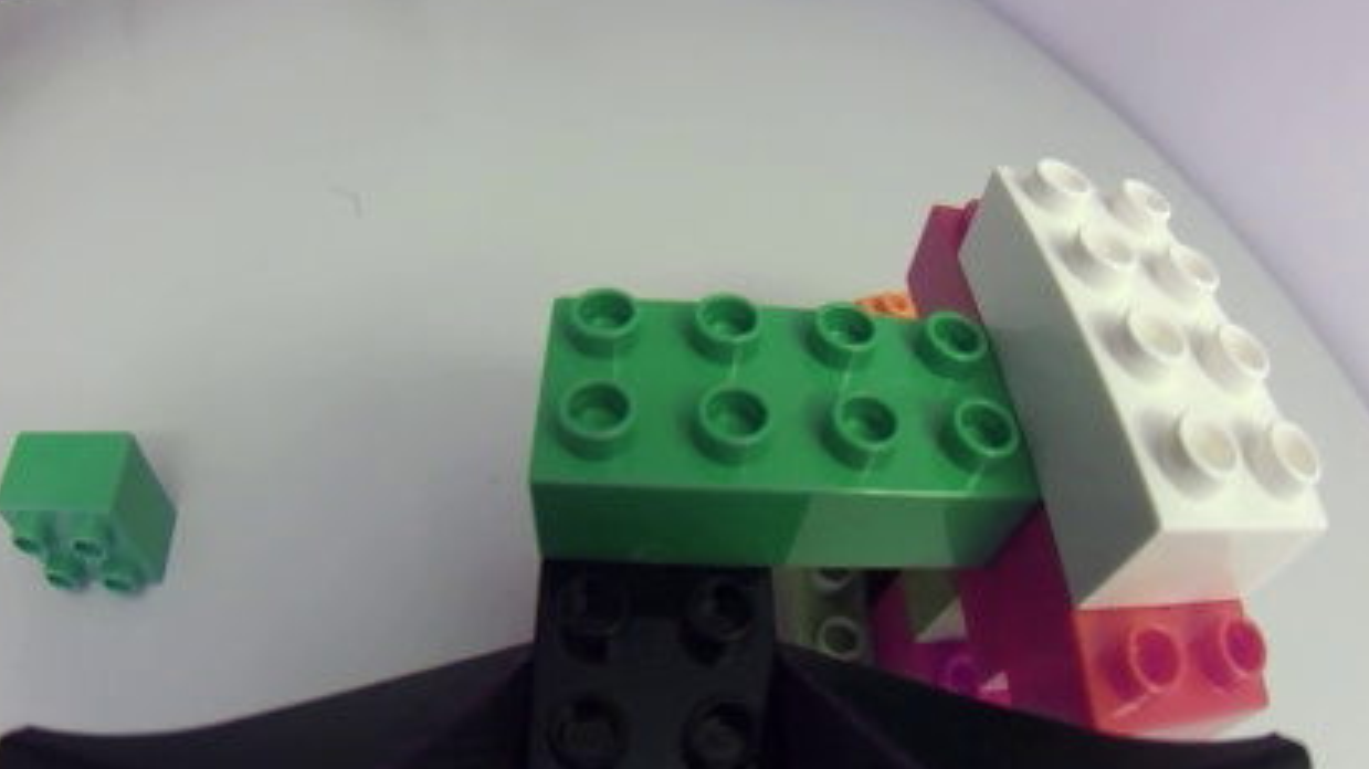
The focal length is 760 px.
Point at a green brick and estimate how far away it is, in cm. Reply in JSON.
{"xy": [770, 435], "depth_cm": 9.0}
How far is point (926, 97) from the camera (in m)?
0.376
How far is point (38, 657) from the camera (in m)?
0.120
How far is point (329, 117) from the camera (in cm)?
24.9
